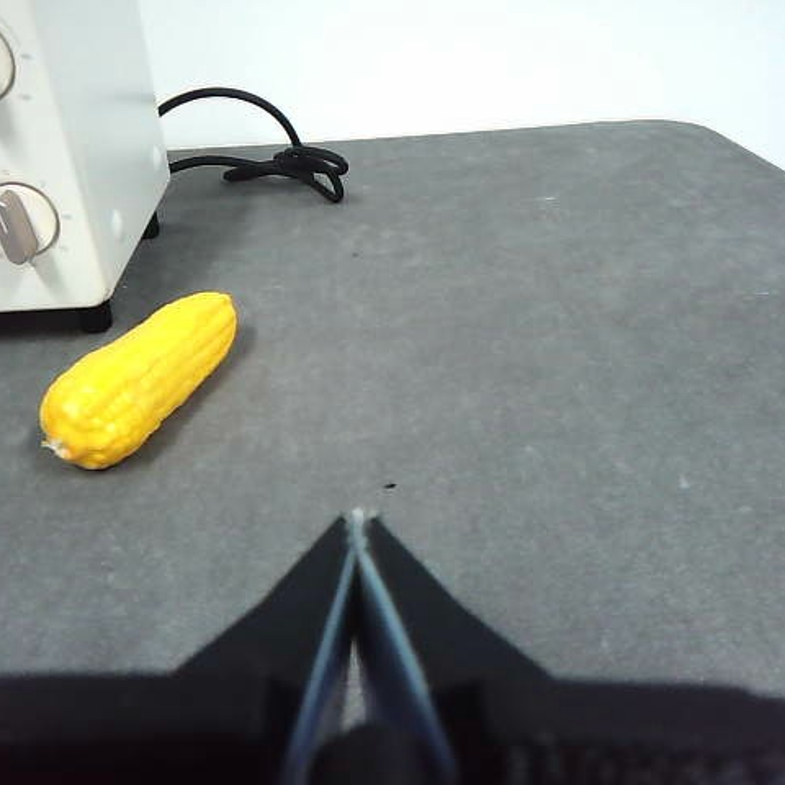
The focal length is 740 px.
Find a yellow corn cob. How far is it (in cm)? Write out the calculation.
Location: (139, 381)
Opposite edges: (109, 342), (175, 410)
Apparent span = √((175 - 109)² + (410 - 342)²) = 95 px
True span ≈ 4.3 cm
Depth = focal length × true span / apparent span = 740 × 4.3 / 95 = 33.5 cm
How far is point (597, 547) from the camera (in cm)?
28.2
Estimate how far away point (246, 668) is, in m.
0.079
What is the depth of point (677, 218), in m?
0.545
